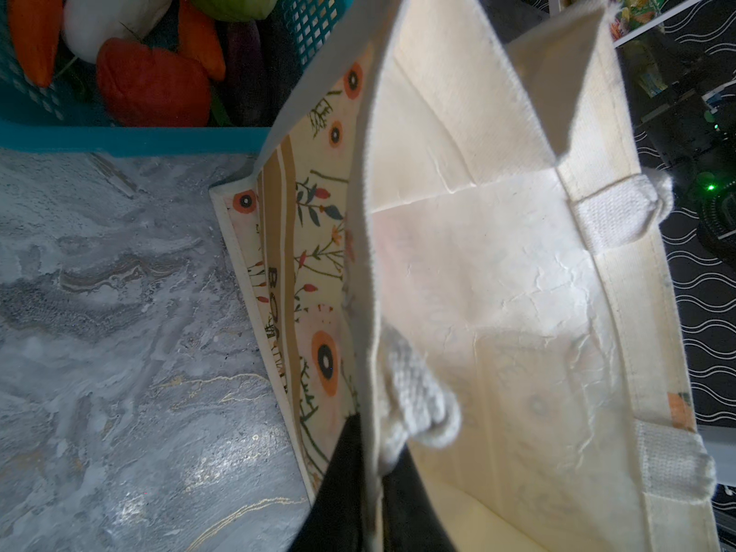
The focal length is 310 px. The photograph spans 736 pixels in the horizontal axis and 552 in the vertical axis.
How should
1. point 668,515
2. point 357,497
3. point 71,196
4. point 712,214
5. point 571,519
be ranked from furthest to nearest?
1. point 712,214
2. point 71,196
3. point 571,519
4. point 668,515
5. point 357,497

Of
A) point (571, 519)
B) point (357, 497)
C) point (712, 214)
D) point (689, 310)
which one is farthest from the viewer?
point (689, 310)

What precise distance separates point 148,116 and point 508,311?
308mm

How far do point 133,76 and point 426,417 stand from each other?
0.925 feet

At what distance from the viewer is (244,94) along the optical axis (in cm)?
28.2

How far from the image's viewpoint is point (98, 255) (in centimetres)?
26.0

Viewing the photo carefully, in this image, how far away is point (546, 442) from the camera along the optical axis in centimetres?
23.8

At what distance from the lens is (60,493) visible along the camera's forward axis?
24.9 cm

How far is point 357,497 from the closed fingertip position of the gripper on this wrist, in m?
0.026

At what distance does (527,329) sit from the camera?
247mm

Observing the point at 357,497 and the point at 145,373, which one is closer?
the point at 357,497

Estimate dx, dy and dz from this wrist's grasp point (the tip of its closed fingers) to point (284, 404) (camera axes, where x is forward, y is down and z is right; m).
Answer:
(0.238, 0.079, -0.089)

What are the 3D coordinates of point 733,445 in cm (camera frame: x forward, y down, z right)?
(36.4, 18.5, 42.8)

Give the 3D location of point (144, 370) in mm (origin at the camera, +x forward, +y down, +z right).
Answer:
(276, 75, -193)

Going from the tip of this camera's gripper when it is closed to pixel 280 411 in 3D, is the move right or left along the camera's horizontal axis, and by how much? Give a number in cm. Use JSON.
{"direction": "left", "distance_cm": 9.2}

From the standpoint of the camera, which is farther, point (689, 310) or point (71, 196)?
point (689, 310)

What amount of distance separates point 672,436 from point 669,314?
0.073 meters

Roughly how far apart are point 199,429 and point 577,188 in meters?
0.352

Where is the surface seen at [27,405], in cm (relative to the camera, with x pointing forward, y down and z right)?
(24.0, 8.9, -25.2)

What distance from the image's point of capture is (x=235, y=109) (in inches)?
11.13

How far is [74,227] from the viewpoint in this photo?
0.253 meters

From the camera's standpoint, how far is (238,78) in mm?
281

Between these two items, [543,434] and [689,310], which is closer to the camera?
[543,434]

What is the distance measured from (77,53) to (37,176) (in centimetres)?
9.4

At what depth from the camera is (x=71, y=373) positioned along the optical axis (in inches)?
9.92

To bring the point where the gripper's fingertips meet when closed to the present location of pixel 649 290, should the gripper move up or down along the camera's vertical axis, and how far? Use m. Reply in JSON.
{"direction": "up", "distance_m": 0.037}
